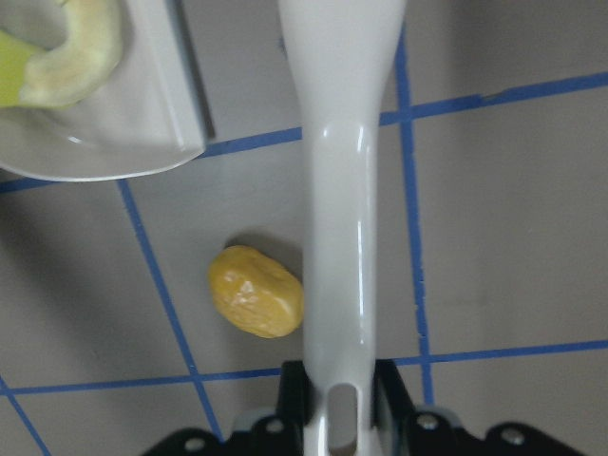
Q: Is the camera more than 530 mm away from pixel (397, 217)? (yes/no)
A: No.
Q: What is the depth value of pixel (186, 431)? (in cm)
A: Roughly 11 cm from the viewpoint.
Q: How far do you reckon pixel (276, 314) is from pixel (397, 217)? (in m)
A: 0.13 m or so.
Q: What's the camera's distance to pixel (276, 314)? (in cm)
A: Approximately 36 cm.
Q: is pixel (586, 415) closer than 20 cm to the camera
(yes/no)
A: No.
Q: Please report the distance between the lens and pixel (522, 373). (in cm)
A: I'd say 42 cm.
